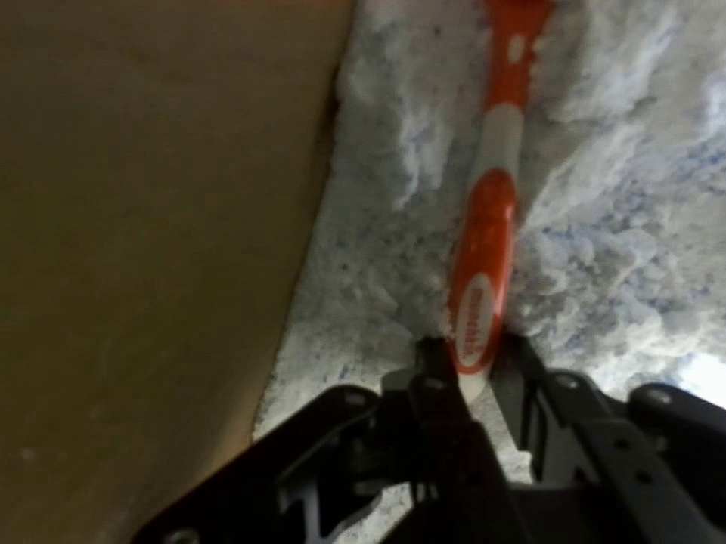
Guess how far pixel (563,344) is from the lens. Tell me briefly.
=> Pixel (563,344) lies at roughly 153 mm from the camera.
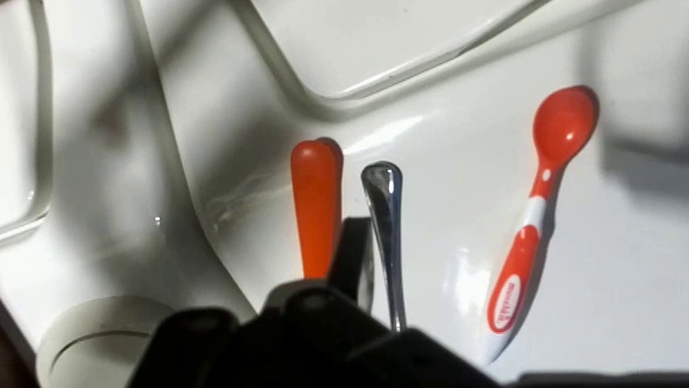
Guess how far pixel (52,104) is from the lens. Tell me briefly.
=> Pixel (52,104) lies at roughly 398 mm from the camera.
